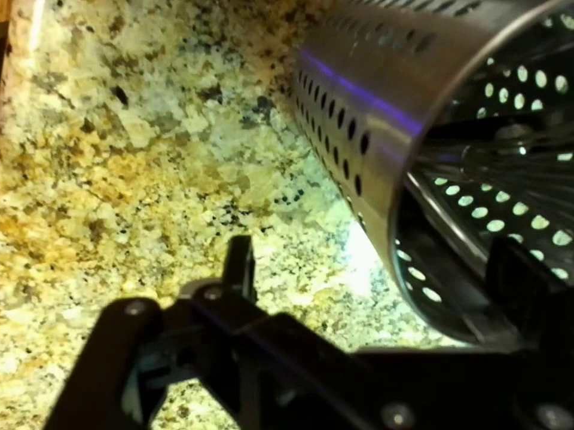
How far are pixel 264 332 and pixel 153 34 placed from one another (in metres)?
0.221

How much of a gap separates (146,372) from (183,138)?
0.204 m

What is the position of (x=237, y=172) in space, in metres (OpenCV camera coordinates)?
(-0.034, -0.029, 0.303)

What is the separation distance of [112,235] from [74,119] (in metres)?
0.083

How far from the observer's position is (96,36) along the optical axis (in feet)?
0.826

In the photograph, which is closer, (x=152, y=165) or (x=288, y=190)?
(x=152, y=165)

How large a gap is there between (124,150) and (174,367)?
20.3 centimetres

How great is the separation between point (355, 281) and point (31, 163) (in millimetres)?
250

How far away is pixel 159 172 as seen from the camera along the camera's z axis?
0.294 metres

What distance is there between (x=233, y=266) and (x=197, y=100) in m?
0.172

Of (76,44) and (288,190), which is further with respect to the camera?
(288,190)

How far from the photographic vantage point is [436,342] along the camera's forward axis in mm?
410

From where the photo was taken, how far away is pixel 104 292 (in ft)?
1.084

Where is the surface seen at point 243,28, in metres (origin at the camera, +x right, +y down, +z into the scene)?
(-0.026, -0.111, 0.261)

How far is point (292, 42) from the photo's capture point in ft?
0.882

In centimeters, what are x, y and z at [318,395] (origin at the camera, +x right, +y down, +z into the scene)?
(0.5, 3.1, 7.6)

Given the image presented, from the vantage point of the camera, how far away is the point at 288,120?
0.955ft

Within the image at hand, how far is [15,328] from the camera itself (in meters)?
0.334

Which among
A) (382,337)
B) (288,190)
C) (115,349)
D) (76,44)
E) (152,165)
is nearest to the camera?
(115,349)

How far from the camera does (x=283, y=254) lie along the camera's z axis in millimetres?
339

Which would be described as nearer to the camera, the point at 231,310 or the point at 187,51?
the point at 231,310

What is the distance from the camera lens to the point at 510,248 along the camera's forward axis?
0.480ft

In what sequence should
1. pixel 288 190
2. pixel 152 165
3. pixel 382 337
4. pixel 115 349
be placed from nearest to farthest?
pixel 115 349, pixel 152 165, pixel 288 190, pixel 382 337
